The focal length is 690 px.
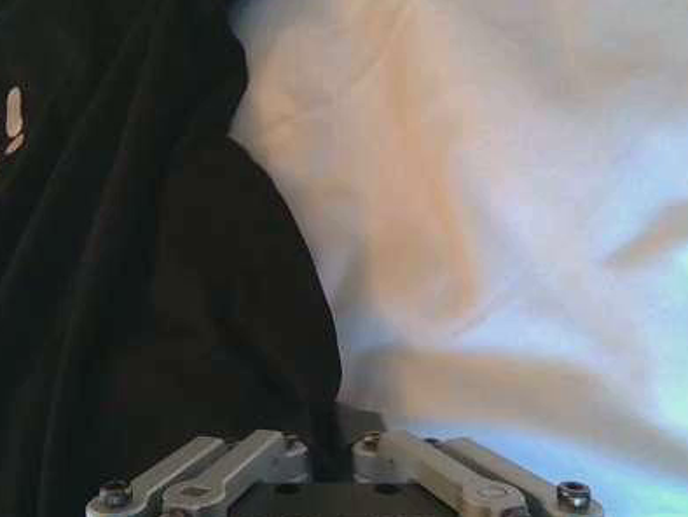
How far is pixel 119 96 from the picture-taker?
0.312 meters

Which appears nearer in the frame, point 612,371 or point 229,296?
point 612,371

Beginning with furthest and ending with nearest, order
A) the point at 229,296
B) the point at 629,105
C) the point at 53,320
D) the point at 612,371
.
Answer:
1. the point at 53,320
2. the point at 229,296
3. the point at 629,105
4. the point at 612,371

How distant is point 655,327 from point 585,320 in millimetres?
18

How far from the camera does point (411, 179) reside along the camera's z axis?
242 mm

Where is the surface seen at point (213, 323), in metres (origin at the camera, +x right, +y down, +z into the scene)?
(-0.046, 0.023, 0.240)

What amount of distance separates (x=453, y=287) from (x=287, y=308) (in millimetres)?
57

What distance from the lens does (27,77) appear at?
1.215 ft

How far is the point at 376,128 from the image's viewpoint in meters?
0.257

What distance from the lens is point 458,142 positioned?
238 millimetres

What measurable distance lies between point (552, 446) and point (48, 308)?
0.207m

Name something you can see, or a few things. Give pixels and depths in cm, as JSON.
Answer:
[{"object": "shirt", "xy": [0, 297], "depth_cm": 28.4}]

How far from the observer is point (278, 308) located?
0.239m

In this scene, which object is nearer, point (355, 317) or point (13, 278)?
point (355, 317)

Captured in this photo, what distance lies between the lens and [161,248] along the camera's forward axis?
26.5 centimetres

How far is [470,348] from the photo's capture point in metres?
0.212

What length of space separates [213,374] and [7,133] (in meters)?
0.217

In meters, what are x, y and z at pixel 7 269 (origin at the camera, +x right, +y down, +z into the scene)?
(-0.153, 0.005, 0.299)
